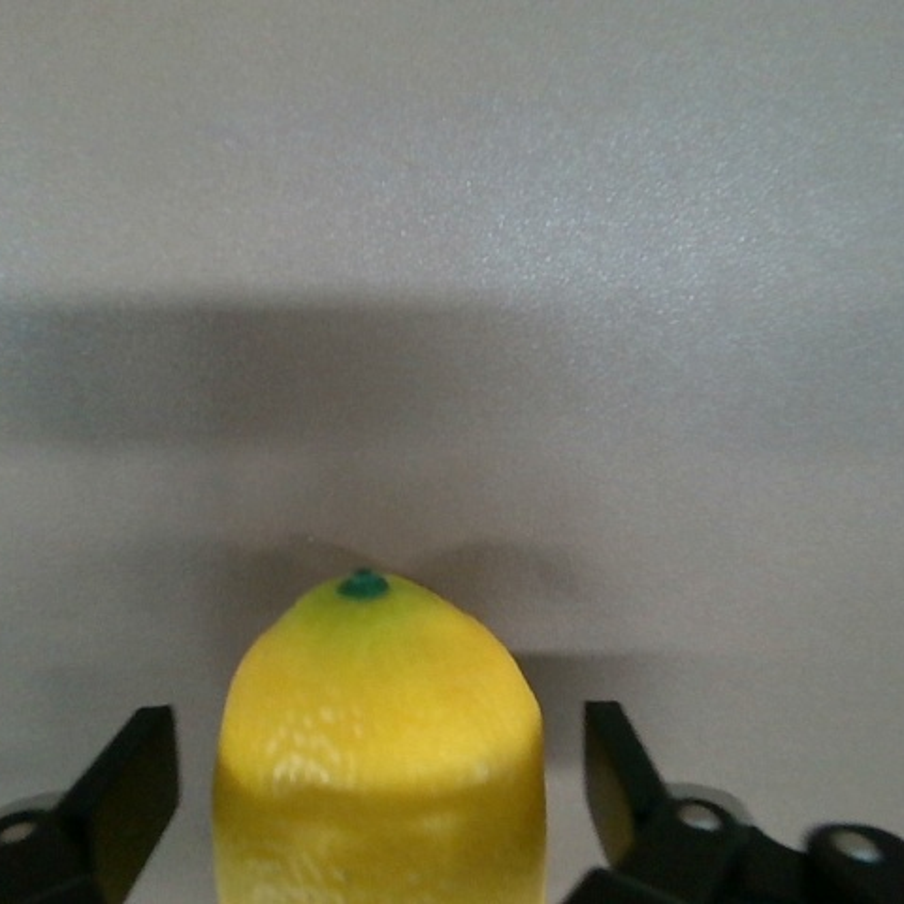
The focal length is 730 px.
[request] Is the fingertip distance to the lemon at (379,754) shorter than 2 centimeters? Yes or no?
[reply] no
